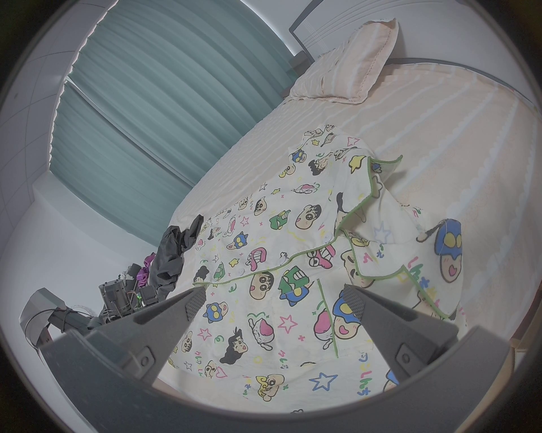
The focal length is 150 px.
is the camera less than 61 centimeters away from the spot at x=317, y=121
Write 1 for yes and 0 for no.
1
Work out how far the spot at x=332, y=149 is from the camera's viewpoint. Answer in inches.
10.0
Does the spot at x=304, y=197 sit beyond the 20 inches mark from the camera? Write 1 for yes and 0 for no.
0
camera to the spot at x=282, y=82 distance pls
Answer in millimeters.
1120
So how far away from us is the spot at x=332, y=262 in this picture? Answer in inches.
6.6
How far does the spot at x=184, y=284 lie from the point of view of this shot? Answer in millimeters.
407
